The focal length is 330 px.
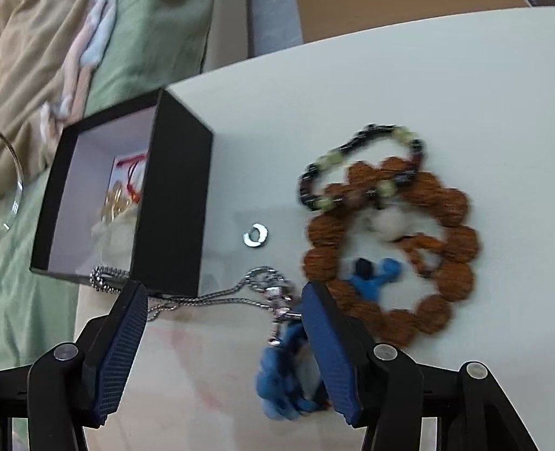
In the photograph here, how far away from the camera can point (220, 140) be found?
0.701ft

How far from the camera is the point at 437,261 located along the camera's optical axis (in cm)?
14.4

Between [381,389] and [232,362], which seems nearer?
[381,389]

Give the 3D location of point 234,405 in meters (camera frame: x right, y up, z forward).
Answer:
(-0.020, -0.098, 0.162)

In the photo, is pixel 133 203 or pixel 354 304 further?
pixel 133 203

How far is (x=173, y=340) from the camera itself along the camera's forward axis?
186 mm

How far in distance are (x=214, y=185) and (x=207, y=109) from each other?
6.3 cm

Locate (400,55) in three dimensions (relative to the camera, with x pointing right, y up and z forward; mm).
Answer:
(81, 102, 179)

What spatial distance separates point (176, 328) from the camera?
0.187m

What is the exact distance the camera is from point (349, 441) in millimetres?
136

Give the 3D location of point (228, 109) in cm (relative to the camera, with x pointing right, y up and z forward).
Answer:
(-3.2, 8.0, 21.9)

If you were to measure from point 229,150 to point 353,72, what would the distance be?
0.094 m

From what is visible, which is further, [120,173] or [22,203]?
[22,203]

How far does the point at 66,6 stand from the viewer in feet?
1.185

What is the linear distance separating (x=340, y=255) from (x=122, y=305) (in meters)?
0.107

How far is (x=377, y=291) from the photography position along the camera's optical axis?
152mm

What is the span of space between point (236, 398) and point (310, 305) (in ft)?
0.295

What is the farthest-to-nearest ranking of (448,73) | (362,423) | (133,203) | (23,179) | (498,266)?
(23,179)
(133,203)
(448,73)
(498,266)
(362,423)

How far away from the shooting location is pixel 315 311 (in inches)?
4.17

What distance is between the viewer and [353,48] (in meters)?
0.193

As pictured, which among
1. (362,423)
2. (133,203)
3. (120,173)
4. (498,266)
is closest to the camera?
(362,423)

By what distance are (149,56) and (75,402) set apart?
40.2 cm

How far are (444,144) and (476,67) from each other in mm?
59
